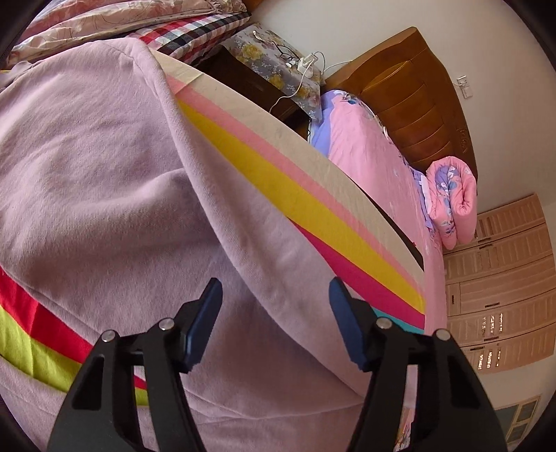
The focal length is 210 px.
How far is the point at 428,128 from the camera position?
990mm

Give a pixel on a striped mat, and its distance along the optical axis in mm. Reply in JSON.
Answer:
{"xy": [278, 188], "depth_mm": 194}

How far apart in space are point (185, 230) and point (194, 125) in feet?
0.299

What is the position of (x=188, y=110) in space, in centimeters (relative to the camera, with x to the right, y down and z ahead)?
(-7.5, -10.0, 15.0)

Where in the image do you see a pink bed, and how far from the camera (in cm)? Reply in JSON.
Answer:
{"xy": [368, 153], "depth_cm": 70.7}

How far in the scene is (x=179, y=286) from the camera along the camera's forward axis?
0.386 feet

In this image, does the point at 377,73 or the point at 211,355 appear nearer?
the point at 211,355

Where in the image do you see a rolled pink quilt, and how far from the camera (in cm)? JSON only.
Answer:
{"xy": [452, 198], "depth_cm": 100.8}

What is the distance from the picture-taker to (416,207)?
3.433ft

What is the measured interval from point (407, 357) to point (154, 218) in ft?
0.426

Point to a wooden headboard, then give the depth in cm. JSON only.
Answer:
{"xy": [417, 104], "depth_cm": 88.4}

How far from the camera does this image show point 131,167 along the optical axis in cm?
11.2

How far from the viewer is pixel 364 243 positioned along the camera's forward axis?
272mm

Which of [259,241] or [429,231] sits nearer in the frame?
[259,241]

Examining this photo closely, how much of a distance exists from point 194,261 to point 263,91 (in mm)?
907

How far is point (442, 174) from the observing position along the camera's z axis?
109.4 centimetres

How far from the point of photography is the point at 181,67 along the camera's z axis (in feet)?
0.499

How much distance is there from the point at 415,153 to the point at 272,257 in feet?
4.896

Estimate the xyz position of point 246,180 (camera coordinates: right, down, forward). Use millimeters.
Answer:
(-23, -36, 156)

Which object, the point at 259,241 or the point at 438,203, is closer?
the point at 259,241

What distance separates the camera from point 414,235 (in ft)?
2.823
